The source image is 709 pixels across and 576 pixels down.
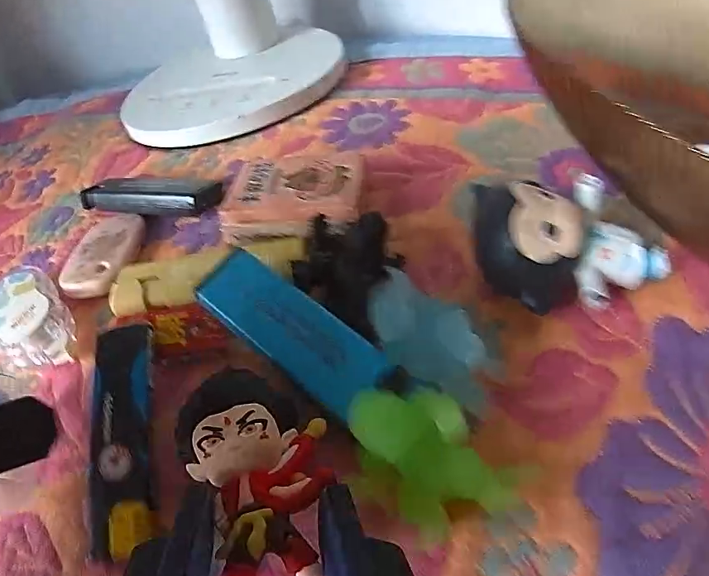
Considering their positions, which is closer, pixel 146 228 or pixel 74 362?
pixel 74 362

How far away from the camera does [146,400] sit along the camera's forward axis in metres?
0.148

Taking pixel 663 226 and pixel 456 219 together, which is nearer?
pixel 663 226

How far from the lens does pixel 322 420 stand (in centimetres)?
13.8

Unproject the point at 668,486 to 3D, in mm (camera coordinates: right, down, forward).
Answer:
(95, 51, 120)

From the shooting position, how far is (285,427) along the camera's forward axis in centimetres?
12.8

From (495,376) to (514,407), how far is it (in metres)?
0.012

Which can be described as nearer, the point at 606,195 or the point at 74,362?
the point at 74,362

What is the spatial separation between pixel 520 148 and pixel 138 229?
0.616 ft

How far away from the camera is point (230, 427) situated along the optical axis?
4.97 inches

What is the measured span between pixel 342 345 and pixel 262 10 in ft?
0.913

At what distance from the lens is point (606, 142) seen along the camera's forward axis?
14.5 centimetres

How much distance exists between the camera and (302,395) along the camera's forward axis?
15.5 cm

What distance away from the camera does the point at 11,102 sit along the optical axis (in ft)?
1.612

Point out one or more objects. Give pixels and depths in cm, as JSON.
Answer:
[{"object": "blue box", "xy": [296, 336], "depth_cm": 15.3}, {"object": "black-and-blue utility knife", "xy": [122, 436], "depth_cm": 13.9}, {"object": "green toy", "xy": [419, 453], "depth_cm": 11.9}, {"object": "small red-robed figurine", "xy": [255, 469], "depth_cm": 11.9}]

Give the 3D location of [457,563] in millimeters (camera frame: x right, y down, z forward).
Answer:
(30, 69, 117)

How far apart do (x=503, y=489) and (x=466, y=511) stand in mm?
12

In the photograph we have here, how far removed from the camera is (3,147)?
359 millimetres
